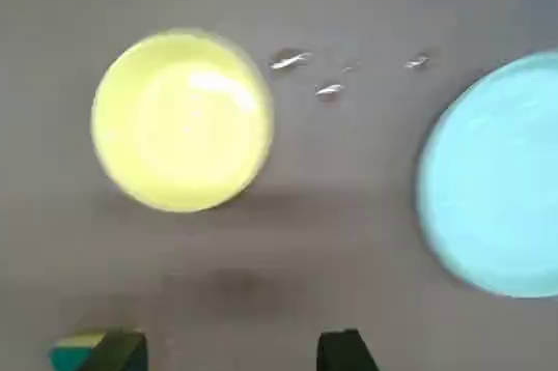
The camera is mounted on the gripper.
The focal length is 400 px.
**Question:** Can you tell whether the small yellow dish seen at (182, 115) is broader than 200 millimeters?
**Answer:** no

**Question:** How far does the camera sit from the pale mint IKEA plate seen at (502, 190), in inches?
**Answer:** about 12.5 inches

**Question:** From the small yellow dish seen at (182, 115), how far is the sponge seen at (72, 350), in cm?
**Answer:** about 21.2 centimeters

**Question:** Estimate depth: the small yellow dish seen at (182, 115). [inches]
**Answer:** about 12.0 inches

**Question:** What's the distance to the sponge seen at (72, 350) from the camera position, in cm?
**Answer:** about 32.9 centimeters

